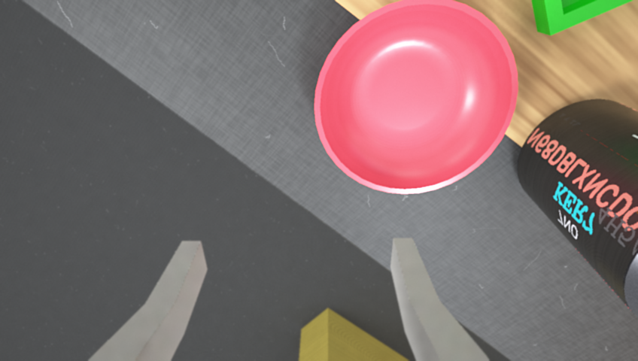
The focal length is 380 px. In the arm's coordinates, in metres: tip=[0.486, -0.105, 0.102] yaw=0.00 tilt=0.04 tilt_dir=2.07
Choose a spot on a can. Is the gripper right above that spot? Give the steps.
Can: at (590, 186)
Going straight down, the gripper lands at: (310, 133)
Gap right in the image ≈ 0.134 m
Gap up in the image ≈ 0.000 m
Image right, in the arm's axes = (cos(yaw), sin(yaw)) = (cos(0.00), sin(0.00)) = (1.000, 0.000)
Image up, in the arm's axes = (-sin(yaw), cos(yaw)) = (0.000, 1.000)
Move = gap right × image right + gap up × image up = 0.134 × (1.000, 0.000) + 0.000 × (0.000, 1.000) = (0.134, 0.000) m
Goal = tip + move = (0.486, -0.105) + (0.134, 0.000) = (0.620, -0.105) m
Distance to move = √(0.134² + 0.000²) = 0.134 m
Lined up (within 0.02 m)? 0.134 ≥ 0.02, so no
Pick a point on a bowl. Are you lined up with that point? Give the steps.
Bowl: at (416, 95)
Going straight down, the gripper lands at: (310, 133)
Gap right in the image ≈ 0.063 m
Gap up in the image ≈ 0.025 m
Image right, in the arm's axes = (cos(yaw), sin(yaw)) = (cos(0.00), sin(0.00)) = (1.000, 0.000)
Image up, in the arm's axes = (-sin(yaw), cos(yaw)) = (0.000, 1.000)
Move = gap right × image right + gap up × image up = 0.063 × (1.000, 0.000) + 0.025 × (0.000, 1.000) = (0.063, 0.025) m
Goal = tip + move = (0.486, -0.105) + (0.063, 0.025) = (0.549, -0.080) m
Distance to move = √(0.063² + 0.025²) = 0.068 m
Lined up (within 0.02 m)? 0.068 ≥ 0.02, so no
